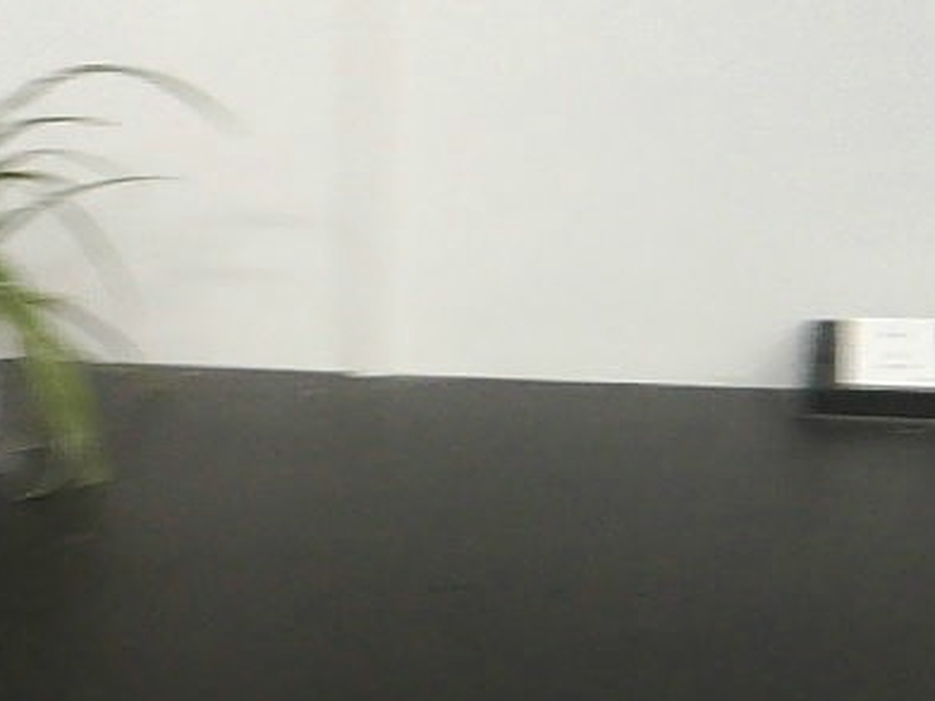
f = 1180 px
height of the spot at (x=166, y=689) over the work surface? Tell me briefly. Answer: Relative to the work surface, the height of the spot at (x=166, y=689) is 0 millimetres.
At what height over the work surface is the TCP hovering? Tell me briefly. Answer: The fingertips are 244 millimetres off the work surface.
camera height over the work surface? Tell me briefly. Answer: The camera is 315 millimetres above the work surface.
